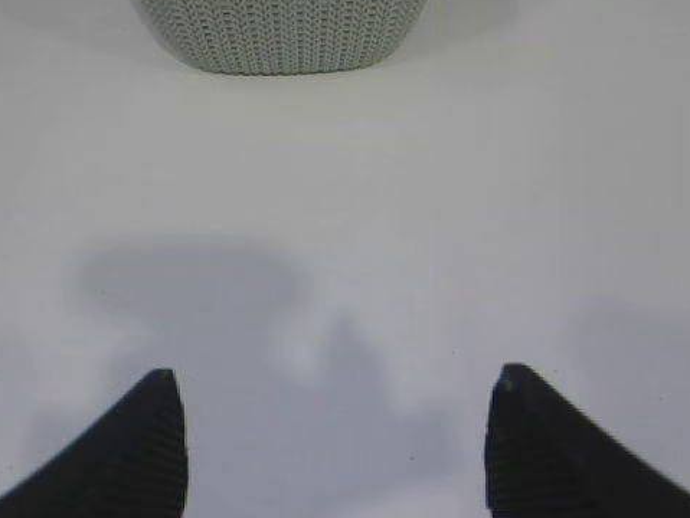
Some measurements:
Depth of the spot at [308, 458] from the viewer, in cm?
27.9 cm.
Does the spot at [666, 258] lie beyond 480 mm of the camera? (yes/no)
No.
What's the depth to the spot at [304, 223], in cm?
32.2 cm.
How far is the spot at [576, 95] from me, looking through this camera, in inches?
14.0 in.
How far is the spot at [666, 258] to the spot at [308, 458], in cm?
18.1 cm.
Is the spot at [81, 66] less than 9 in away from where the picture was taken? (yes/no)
No.
